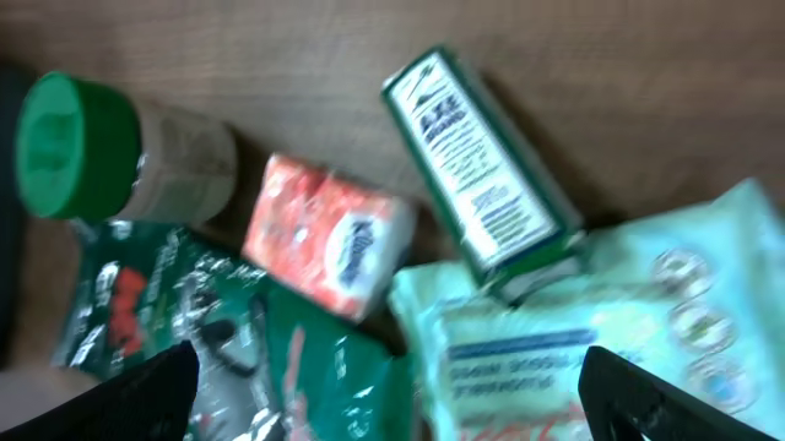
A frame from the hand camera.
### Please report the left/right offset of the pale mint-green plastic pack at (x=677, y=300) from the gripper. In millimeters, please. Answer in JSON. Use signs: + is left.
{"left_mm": -83}

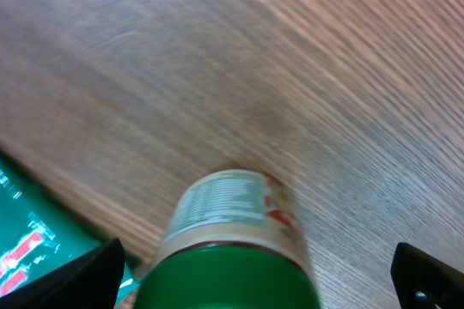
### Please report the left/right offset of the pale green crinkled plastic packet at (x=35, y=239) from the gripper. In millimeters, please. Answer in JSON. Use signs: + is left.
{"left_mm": 117}

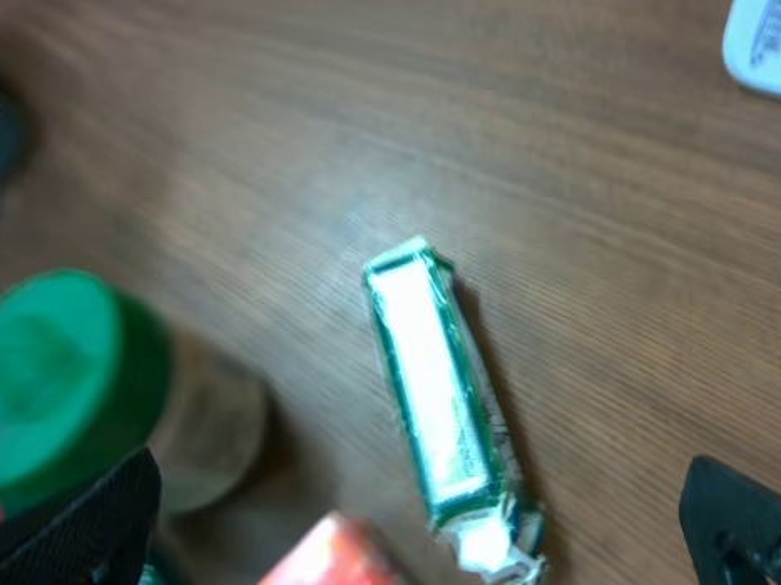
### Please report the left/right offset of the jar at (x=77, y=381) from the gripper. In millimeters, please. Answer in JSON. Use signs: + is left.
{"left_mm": 94}

